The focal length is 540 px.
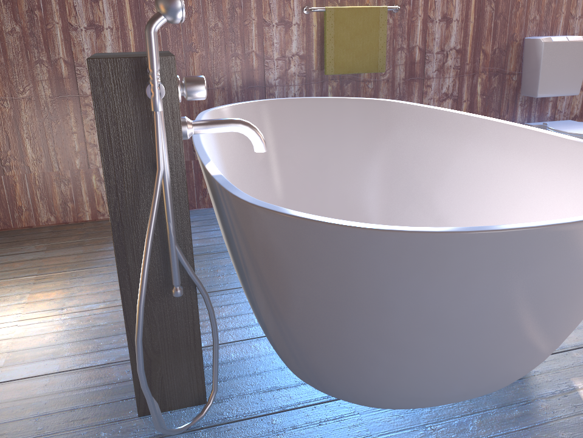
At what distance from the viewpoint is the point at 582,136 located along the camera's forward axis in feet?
10.1

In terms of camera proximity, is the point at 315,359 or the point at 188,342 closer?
the point at 315,359

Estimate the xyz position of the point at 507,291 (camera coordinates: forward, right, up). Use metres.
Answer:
(1.09, 0.44, -0.15)

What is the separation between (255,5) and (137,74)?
1905mm

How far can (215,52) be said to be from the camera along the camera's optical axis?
116 inches

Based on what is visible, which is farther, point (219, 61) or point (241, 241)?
point (219, 61)

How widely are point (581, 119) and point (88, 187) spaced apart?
3247 mm

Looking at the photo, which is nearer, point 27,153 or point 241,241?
point 241,241

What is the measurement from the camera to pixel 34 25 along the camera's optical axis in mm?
2681

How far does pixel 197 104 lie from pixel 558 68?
2.23 metres

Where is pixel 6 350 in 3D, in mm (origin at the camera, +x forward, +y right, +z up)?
(1823, -959, -443)

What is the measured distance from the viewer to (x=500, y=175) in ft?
6.56

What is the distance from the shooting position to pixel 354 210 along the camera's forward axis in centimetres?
271

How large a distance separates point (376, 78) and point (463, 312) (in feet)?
7.73

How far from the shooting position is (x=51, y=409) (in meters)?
1.54

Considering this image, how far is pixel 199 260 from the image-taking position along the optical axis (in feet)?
8.17

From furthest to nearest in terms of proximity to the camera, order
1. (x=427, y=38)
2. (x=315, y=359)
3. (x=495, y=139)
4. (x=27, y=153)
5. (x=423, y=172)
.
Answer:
(x=427, y=38) > (x=27, y=153) > (x=423, y=172) > (x=495, y=139) > (x=315, y=359)

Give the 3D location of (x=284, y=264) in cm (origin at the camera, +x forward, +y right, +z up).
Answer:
(119, -1, -10)

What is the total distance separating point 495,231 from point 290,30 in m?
2.33

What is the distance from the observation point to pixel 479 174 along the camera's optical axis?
6.91 ft

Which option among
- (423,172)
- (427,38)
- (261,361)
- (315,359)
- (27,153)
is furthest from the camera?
(427,38)

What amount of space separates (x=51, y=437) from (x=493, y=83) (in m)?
3.14

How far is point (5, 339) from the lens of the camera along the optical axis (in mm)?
1893
